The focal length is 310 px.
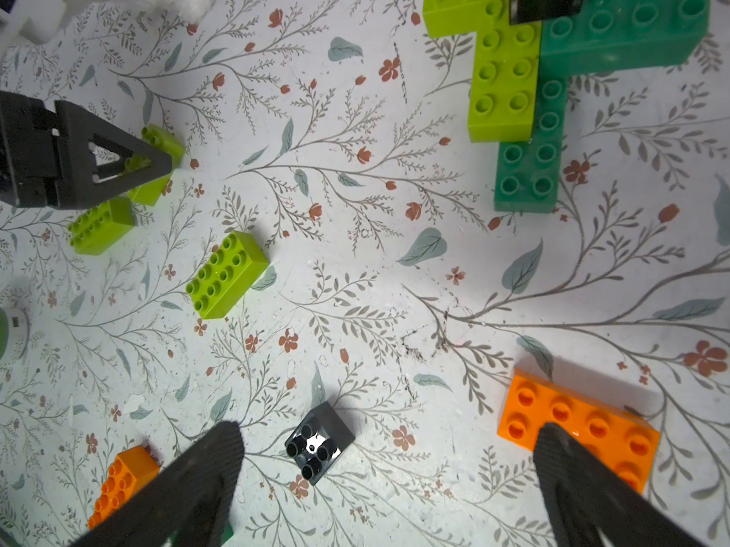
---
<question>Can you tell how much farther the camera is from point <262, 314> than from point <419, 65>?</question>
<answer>44 mm</answer>
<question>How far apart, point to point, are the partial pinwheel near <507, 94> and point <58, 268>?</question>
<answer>494 mm</answer>
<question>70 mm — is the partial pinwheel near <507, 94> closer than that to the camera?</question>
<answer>no</answer>
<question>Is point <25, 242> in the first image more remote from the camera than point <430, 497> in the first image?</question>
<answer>yes</answer>
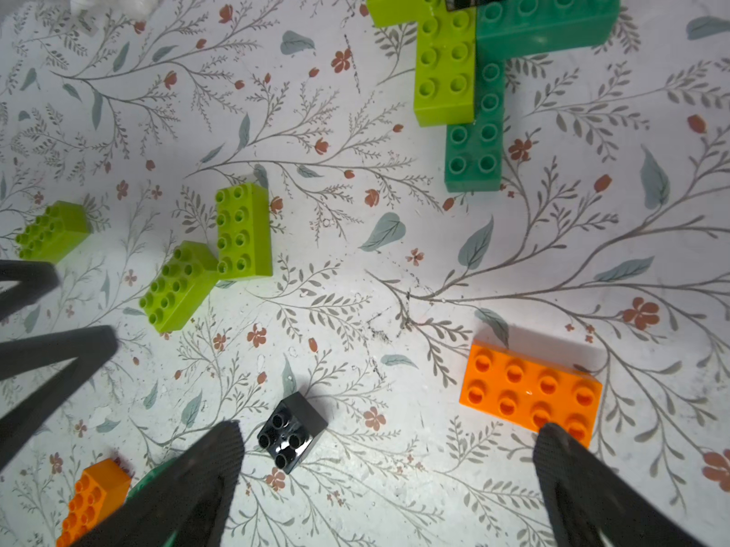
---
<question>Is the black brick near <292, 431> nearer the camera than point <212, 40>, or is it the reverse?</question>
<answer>the black brick near <292, 431></answer>
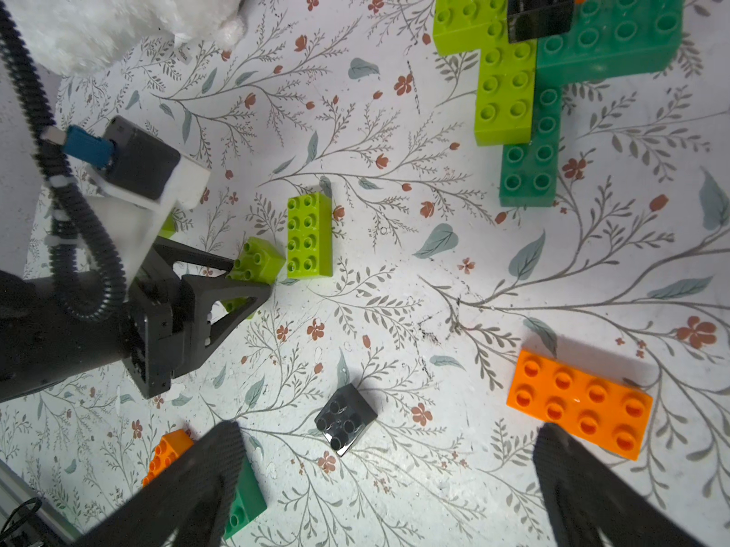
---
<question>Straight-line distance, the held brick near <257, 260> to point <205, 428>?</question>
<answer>169 mm</answer>
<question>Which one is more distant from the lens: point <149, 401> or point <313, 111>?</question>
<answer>point <149, 401></answer>
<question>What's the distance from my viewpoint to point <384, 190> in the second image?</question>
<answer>211 mm</answer>
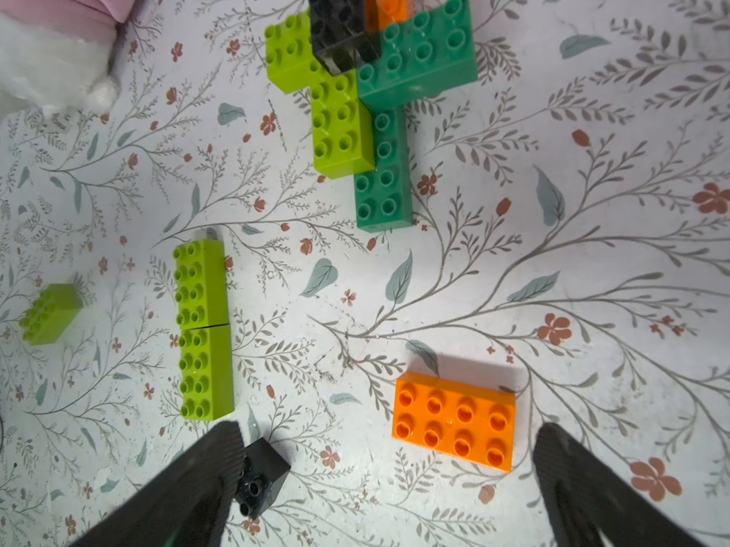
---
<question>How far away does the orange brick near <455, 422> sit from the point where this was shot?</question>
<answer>162 mm</answer>
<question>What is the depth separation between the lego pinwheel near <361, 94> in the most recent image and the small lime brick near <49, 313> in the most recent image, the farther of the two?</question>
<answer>171 mm</answer>
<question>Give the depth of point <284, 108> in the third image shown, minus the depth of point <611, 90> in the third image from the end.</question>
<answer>143 mm</answer>
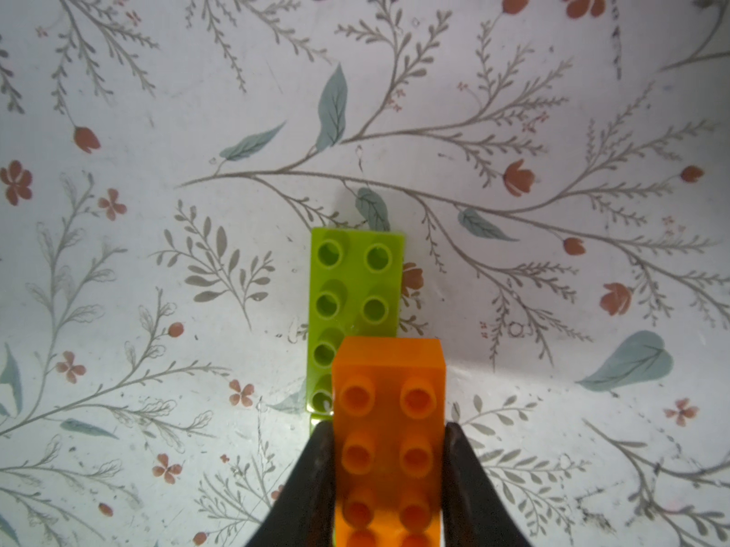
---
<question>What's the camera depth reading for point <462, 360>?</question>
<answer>123 mm</answer>
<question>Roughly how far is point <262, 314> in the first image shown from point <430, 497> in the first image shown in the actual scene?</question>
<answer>171 mm</answer>
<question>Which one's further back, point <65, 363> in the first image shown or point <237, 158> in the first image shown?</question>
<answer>point <65, 363> in the first image shown</answer>
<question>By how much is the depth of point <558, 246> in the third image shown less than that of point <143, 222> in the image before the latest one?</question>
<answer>133 mm</answer>
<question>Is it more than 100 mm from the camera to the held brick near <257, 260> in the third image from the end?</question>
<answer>yes</answer>
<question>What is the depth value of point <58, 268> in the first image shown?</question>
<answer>385 mm</answer>
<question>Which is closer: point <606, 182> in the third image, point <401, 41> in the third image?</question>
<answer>point <606, 182> in the third image</answer>
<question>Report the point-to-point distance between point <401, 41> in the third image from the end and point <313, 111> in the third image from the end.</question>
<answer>95 mm</answer>
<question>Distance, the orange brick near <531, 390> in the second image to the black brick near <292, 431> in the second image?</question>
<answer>149 mm</answer>
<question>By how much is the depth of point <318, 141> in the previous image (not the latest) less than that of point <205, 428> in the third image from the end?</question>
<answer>134 mm</answer>
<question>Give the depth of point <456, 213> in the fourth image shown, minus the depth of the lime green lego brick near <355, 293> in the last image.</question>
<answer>81 mm</answer>
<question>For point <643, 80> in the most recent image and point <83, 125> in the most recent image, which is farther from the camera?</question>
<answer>point <83, 125> in the most recent image</answer>
